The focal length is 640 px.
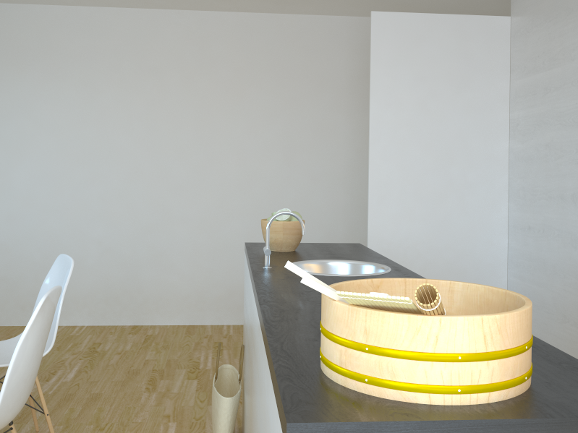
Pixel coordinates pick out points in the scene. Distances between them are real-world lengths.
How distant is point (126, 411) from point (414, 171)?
7.54ft

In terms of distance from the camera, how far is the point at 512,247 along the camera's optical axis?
4.30 m

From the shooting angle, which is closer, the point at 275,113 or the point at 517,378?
the point at 517,378

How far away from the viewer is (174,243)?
5.50 metres

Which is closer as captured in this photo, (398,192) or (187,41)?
(398,192)

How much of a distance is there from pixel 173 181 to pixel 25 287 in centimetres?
152

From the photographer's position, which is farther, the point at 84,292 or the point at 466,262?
the point at 84,292

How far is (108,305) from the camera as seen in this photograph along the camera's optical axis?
5.48 meters

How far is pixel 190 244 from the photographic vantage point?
5513 millimetres

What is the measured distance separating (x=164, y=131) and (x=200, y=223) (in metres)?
0.84

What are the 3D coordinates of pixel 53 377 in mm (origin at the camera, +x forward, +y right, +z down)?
(4110, -1481, 1012)

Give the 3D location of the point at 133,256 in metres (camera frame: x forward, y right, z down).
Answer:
(5.48, -1.32, 0.34)

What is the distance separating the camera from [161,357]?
459 centimetres

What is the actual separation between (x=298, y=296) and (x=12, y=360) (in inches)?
36.9

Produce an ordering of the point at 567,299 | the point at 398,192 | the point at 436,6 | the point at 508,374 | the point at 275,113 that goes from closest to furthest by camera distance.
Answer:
the point at 508,374 < the point at 567,299 < the point at 398,192 < the point at 436,6 < the point at 275,113

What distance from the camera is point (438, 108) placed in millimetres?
4259

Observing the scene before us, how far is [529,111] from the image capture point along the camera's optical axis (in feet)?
13.2

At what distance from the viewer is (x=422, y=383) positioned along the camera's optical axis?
102 centimetres

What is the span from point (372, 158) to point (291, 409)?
3.37m

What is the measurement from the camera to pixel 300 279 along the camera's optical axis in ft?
7.17

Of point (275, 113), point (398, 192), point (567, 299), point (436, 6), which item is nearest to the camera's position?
point (567, 299)

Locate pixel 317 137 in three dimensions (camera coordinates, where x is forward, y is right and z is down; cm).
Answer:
(555, 25, -69)

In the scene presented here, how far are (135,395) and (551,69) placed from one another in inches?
122
